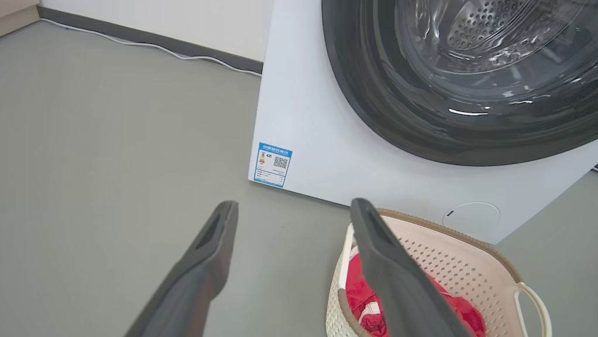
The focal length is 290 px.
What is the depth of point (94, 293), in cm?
41.0
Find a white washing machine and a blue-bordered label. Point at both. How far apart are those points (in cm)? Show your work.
White washing machine: at (464, 76), depth ≈ 43.3 cm
Blue-bordered label: at (274, 157), depth ≈ 58.6 cm
Gap in the image plane ≈ 32.6 cm
Depth gap = 58.6 - 43.3 = 15.3 cm
Distance = sqrt(gap in the image plane^2 + depth gap^2) = sqrt(32.6^2 + 15.3^2) = 36.0 cm
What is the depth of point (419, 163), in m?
0.530
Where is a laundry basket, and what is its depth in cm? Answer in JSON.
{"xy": [480, 278], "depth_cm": 47.9}
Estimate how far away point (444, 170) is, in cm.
53.0
